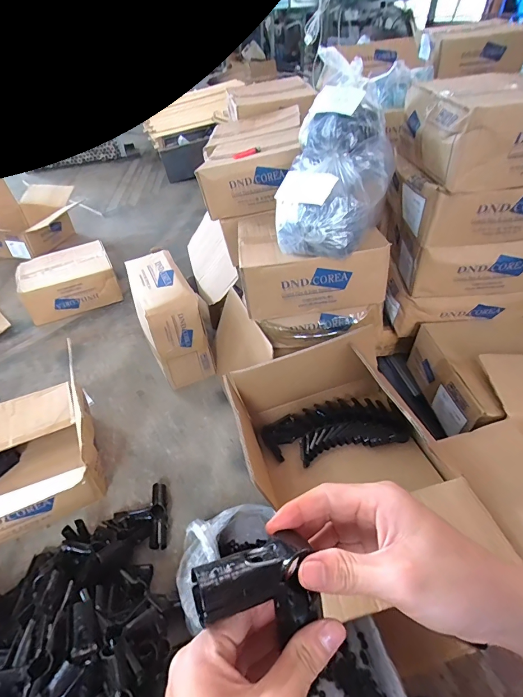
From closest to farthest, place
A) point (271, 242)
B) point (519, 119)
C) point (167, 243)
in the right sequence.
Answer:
point (519, 119) → point (271, 242) → point (167, 243)

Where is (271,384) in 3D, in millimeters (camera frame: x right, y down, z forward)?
(22, 78, 787)

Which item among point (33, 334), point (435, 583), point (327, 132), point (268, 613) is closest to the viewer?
point (435, 583)

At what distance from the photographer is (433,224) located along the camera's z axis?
751 millimetres

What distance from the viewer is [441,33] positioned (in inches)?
60.19

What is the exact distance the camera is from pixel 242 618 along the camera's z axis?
0.226m

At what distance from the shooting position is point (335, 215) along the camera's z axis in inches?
27.70

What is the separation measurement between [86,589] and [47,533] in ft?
0.772

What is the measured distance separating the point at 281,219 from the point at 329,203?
11.2 cm

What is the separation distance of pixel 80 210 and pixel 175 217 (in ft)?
1.945

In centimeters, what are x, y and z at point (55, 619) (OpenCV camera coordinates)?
(-31.4, 41.5, 55.7)

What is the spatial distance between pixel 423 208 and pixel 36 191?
2156 mm

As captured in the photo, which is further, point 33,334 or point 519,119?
point 33,334

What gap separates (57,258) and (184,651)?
1.598 m

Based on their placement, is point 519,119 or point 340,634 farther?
point 519,119

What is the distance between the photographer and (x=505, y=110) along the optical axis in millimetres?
633

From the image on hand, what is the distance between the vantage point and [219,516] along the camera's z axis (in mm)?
688

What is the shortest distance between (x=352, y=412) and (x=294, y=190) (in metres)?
0.485

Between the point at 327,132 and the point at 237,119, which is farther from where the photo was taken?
the point at 237,119

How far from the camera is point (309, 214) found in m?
0.720

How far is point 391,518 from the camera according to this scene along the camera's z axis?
0.233 m

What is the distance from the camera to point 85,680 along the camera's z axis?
489 millimetres

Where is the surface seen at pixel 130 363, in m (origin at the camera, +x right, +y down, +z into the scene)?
(-0.427, 0.050, 1.188)
